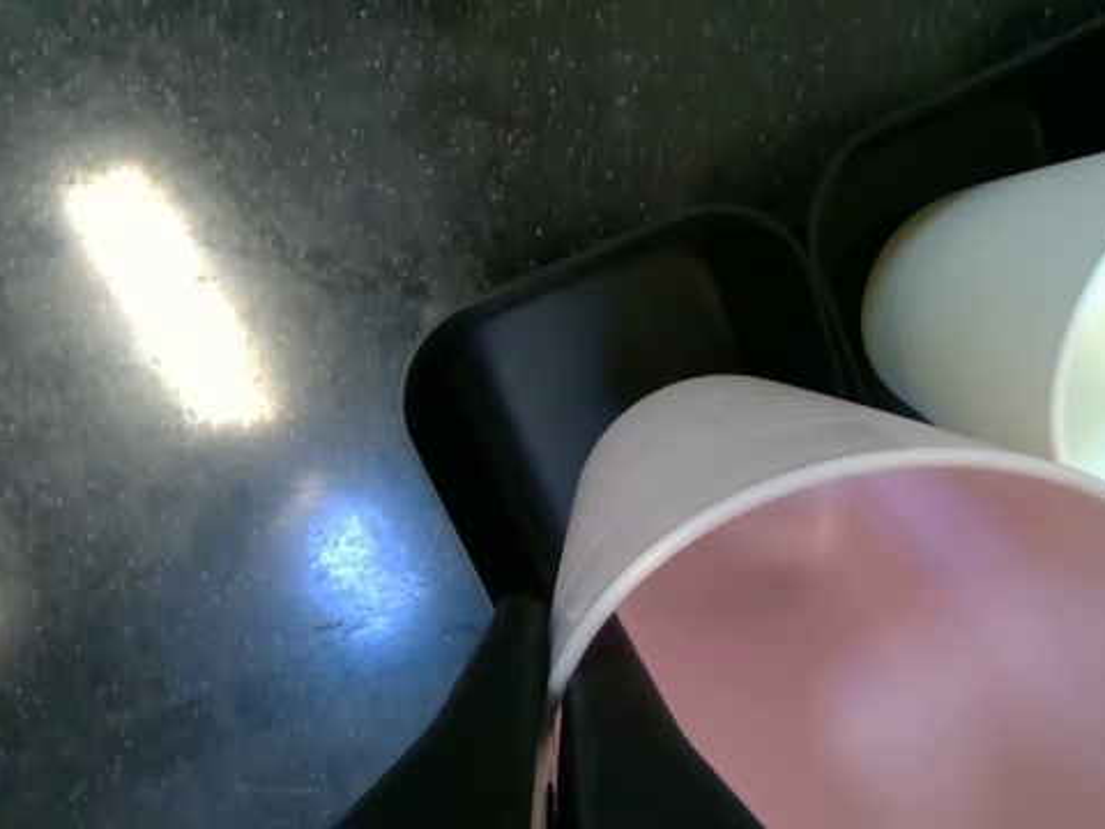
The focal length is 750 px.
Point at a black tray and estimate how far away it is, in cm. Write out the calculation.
Location: (684, 302)
Edges: (438, 489), (815, 291)
Apparent size = sqrt((815 - 438)^2 + (489 - 291)^2) = 426 px
Actual size: about 10.7 cm
Distance from the camera = focal length * actual size / apparent size = 750 * 10.7 / 426 = 18.8 cm
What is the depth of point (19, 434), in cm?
18.4
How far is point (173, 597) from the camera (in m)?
0.197
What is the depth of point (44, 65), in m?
0.167
